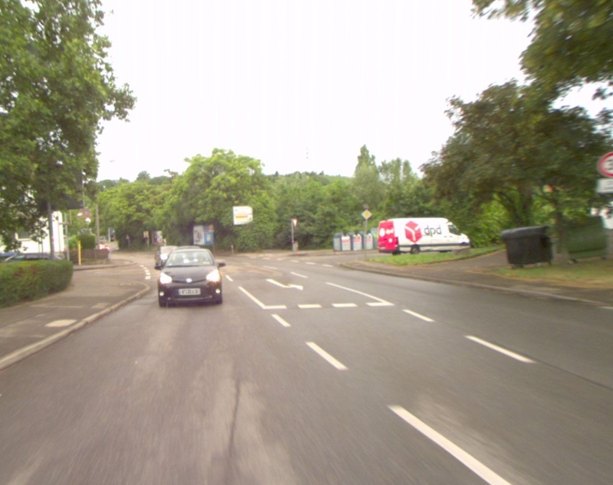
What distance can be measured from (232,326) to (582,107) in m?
14.3

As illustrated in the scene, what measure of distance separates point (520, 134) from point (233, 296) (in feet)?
38.3

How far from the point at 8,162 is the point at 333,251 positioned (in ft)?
111

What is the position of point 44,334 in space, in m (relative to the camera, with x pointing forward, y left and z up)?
(8.38, 4.99, -1.76)

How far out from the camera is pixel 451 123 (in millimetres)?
17408

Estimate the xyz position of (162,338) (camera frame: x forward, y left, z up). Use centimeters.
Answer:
(855, 266, -175)

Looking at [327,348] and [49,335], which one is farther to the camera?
[49,335]

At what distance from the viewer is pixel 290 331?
9045 millimetres

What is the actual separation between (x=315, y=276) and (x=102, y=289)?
31.4 ft

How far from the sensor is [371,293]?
50.6ft

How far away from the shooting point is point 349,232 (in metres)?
46.2

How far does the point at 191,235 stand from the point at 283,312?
182 ft

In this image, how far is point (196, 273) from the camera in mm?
11992

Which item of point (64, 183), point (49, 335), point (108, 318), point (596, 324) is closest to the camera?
point (49, 335)

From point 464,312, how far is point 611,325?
247 centimetres

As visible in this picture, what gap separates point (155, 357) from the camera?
703 centimetres

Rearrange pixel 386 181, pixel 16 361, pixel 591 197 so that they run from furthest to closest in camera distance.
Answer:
pixel 386 181, pixel 591 197, pixel 16 361

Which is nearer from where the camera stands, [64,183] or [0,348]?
[0,348]

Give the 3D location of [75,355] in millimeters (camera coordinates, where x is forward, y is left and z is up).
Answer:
(7114, 3676, -1803)

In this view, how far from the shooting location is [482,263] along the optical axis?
22297 millimetres

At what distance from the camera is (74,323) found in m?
9.67

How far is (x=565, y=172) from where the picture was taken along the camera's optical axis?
53.4ft

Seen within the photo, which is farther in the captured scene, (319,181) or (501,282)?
(319,181)
